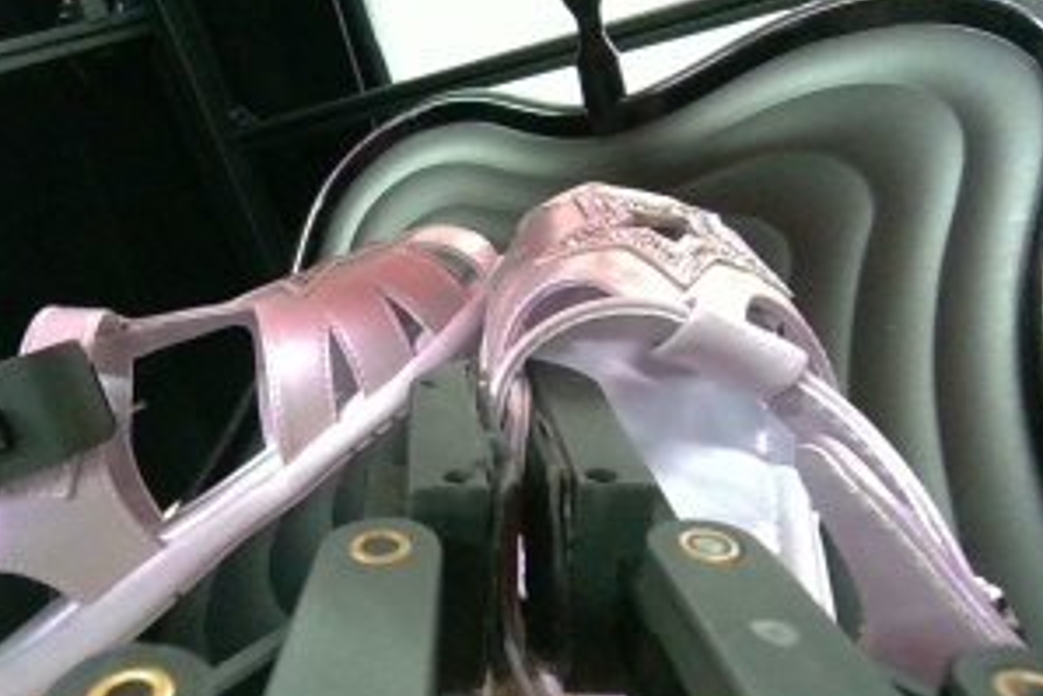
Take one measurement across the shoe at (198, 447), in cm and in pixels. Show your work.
True size ≈ 6.6 cm
Edge pixels: (85, 313), (261, 522)
Size in the image = √((261 - 85)² + (522 - 313)²) = 273 px
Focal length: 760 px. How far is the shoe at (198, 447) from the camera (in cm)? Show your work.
Distance from the camera = focal length · true size / size in the image = 760 · 6.6 / 273 = 18.4 cm
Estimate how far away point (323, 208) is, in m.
0.36
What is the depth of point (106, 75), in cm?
121.6
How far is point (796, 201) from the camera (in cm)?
23.2
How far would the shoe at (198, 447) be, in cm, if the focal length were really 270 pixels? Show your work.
Distance from the camera = focal length · true size / size in the image = 270 · 6.6 / 273 = 6.5 cm
